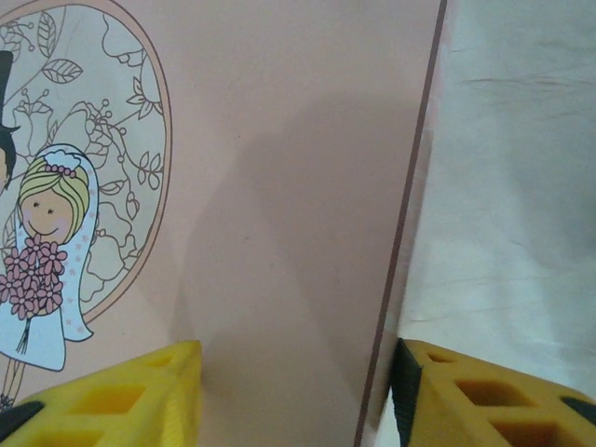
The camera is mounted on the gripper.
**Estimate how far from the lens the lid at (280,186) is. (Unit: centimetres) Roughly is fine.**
10 centimetres

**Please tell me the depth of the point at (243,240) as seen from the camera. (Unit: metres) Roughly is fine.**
0.10 metres

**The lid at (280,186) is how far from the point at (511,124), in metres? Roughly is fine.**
0.12 metres

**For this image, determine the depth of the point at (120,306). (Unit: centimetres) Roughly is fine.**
11 centimetres

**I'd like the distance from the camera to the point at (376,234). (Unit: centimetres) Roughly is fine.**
9 centimetres

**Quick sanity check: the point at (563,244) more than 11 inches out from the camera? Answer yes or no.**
No

